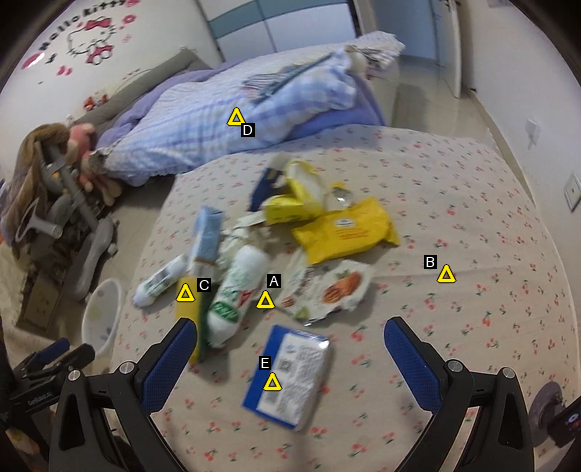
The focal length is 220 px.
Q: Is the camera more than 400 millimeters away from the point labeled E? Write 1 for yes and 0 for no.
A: 0
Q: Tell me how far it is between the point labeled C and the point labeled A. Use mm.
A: 91
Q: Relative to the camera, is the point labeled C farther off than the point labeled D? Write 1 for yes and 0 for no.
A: 0
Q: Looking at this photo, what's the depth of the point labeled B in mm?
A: 213
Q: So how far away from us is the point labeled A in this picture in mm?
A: 254
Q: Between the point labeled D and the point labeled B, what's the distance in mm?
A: 510
